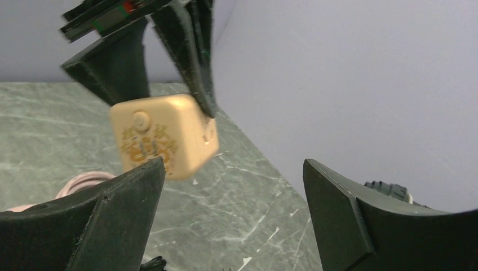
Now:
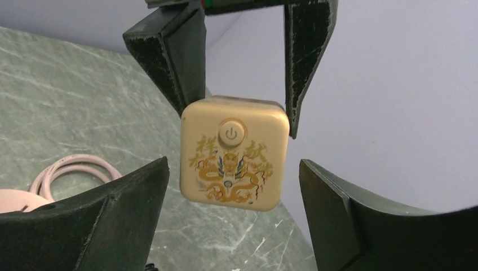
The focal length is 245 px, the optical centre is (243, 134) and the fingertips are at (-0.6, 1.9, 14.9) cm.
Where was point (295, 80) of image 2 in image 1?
[184, 69]
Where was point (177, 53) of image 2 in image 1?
[105, 70]
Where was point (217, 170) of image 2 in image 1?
[140, 152]
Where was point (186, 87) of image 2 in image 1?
[121, 94]
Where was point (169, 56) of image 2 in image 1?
[96, 74]
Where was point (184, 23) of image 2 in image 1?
[110, 47]
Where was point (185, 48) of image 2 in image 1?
[113, 66]
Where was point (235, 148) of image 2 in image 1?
[147, 132]
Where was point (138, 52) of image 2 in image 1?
[75, 76]
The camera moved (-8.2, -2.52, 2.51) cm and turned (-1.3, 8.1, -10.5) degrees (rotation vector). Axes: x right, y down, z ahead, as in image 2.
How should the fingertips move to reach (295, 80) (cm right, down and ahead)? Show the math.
Same point in image 1: (184, 69)
Lens distortion: small
With the camera's turn undone = (184, 69) rotated by (1.3, -8.1, 10.5) degrees = (160, 47)
Disparity in x = 160 - 295 = -135 px
Pixels from centre = 160 - 243 = -83 px
Depth = (focal length × move right - pixels from centre × move ahead) / disparity = (245 × (-8.2) - (-83) × 2.51) / (-135) = (-2009 - (-208.33)) / (-135) = -1800.67 / (-135) = 13.3 cm
Right of the camera = (x - centre x) × depth / focal length = (295 - 243) × 13.3 / 245 = 2.8 cm
Down from the camera = (y - centre y) × depth / focal length = (80 - 134) × 13.3 / 245 = -2.9 cm
Offset = (right, down, depth) - fingertips = (2.8, -2.9, 13.3) - (-0.6, 1.9, 14.9) = (3.4, -4.8, -1.6) cm
Is that point where the fingertips would close? no
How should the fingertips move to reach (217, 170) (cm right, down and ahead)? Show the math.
Same point in image 1: (140, 152)
Lens distortion: small
With the camera's turn undone = (140, 152) rotated by (1.3, -8.1, 10.5) degrees = (95, 124)
Disparity in x = 95 - 217 = -122 px
Pixels from centre = 95 - 243 = -148 px
Depth = (focal length × move right - pixels from centre × move ahead) / disparity = (245 × (-8.2) - (-148) × 2.51) / (-122) = (-2009 - (-371.48)) / (-122) = -1637.52 / (-122) = 13.4 cm
Right of the camera = (x - centre x) × depth / focal length = (217 - 243) × 13.4 / 245 = -1.4 cm
Down from the camera = (y - centre y) × depth / focal length = (170 - 134) × 13.4 / 245 = 2.0 cm
Offset = (right, down, depth) - fingertips = (-1.4, 2.0, 13.4) - (-0.6, 1.9, 14.9) = (-0.8, 0.1, -1.5) cm
Is that point where the fingertips would close? maybe
